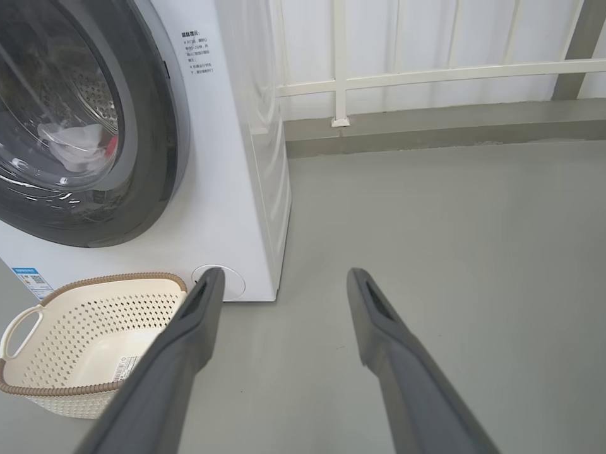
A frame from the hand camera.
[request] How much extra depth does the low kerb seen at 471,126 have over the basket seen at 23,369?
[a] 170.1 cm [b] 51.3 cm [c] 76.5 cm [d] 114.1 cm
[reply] c
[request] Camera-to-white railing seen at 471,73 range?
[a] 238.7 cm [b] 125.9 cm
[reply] b
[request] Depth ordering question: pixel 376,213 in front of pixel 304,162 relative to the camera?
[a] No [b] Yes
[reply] b
